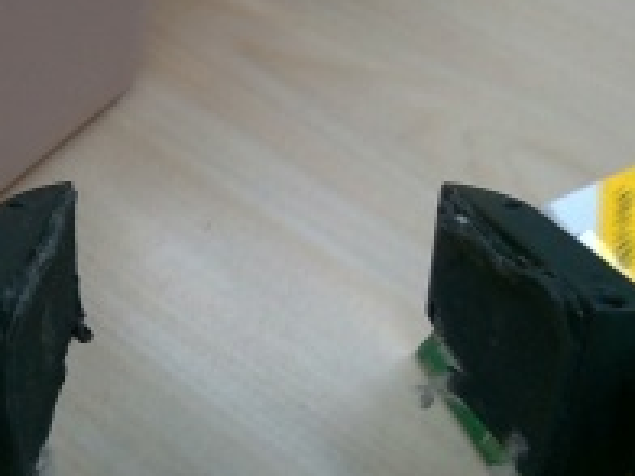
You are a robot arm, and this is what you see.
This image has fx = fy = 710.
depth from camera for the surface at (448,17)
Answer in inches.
10.3
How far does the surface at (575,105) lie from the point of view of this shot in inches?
9.8
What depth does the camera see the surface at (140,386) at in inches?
6.2
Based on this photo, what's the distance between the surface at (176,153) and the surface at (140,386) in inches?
2.7
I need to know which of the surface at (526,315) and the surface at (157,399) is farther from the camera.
surface at (157,399)
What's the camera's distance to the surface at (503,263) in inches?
3.4
